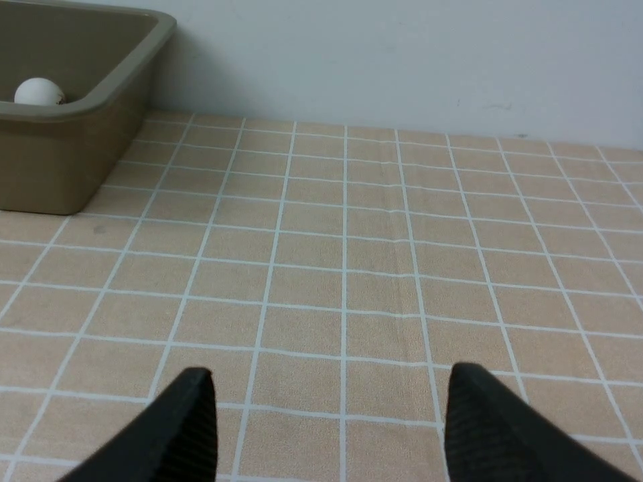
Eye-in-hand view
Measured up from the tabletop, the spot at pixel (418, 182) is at 0.0 cm.
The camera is 24.2 cm above the tabletop.
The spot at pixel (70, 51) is 5.4 cm above the tabletop.
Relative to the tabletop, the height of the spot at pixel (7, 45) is 5.4 cm.
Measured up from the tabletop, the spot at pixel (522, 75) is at 6.0 cm.
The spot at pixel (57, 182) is 3.3 cm above the tabletop.
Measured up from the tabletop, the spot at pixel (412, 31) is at 9.0 cm.
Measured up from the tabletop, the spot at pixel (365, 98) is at 2.6 cm.
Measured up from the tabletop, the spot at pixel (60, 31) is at 7.0 cm.
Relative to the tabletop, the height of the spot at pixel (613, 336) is 0.0 cm.
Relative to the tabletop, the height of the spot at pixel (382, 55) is 6.7 cm.
